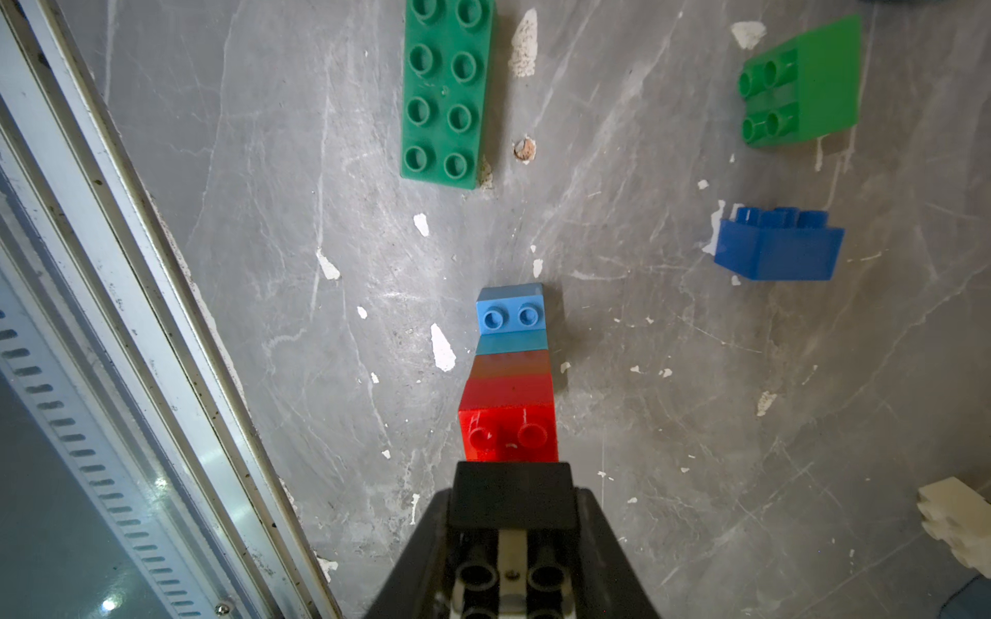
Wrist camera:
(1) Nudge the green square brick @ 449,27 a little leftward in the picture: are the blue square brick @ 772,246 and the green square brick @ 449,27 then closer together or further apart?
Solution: further apart
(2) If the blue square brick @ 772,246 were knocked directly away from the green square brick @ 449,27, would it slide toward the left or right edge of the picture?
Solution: right
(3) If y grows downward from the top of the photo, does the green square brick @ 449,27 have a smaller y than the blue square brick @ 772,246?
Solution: yes
